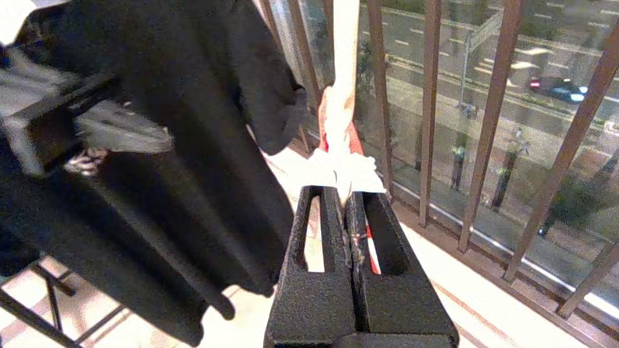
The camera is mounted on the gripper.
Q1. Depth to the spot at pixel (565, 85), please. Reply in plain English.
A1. About 515 mm.

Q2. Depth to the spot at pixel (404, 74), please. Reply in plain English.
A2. About 768 mm.

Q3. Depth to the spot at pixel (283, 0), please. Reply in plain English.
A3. About 923 mm.

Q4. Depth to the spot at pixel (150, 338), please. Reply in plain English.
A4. About 1364 mm.

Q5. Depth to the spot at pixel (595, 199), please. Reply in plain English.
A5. About 580 mm.

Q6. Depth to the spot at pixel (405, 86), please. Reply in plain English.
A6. About 789 mm.

